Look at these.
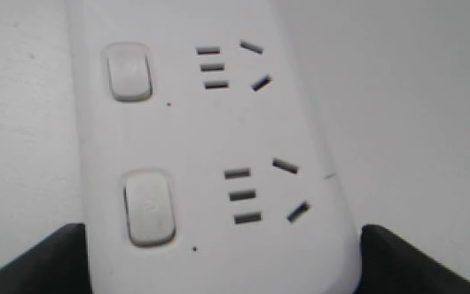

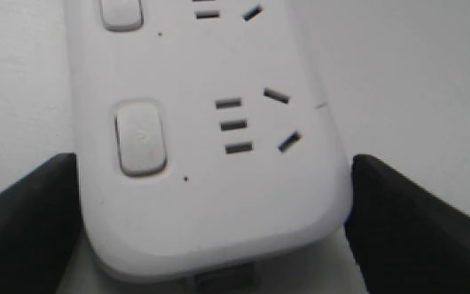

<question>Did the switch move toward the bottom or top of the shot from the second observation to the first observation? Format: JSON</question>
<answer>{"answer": "bottom"}</answer>
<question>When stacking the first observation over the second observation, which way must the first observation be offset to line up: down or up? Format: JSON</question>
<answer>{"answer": "up"}</answer>
